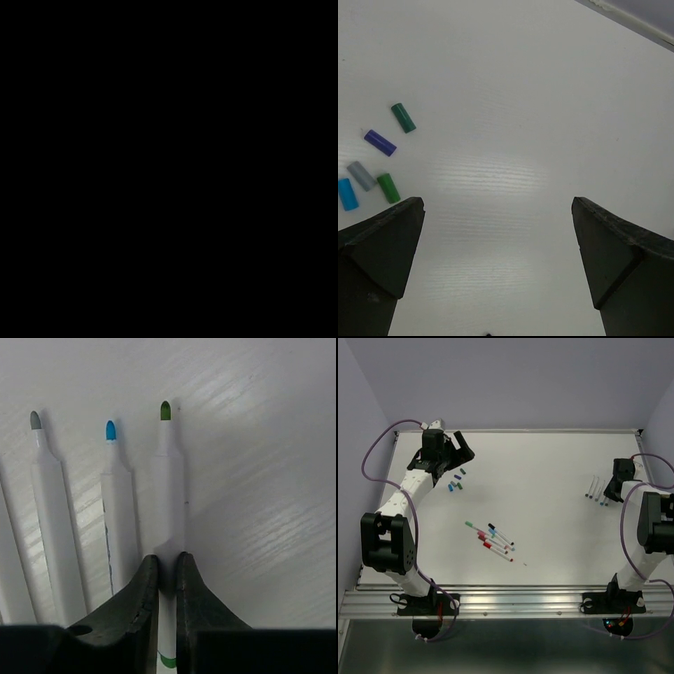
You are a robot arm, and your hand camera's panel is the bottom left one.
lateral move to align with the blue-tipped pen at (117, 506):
0.9 inches to the left
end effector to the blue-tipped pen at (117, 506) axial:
0.7 inches
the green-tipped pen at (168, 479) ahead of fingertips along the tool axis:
1.0 inches
